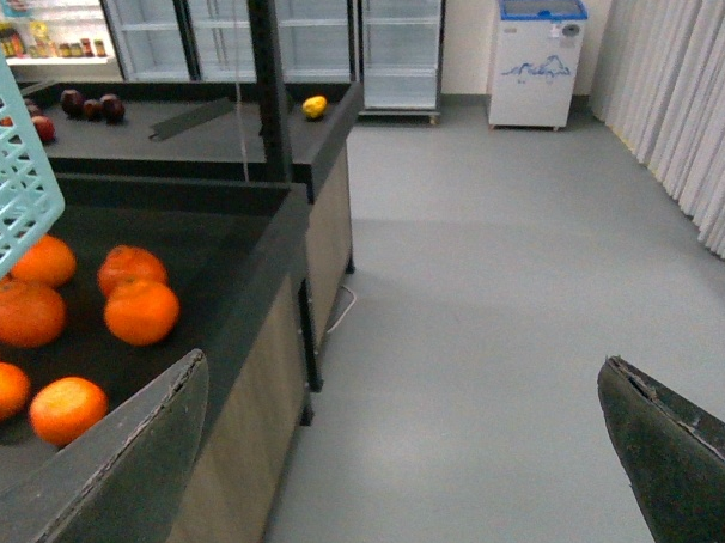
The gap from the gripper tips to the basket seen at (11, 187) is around 0.402 m.
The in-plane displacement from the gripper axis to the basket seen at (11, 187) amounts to 0.287 m left and 0.064 m down.
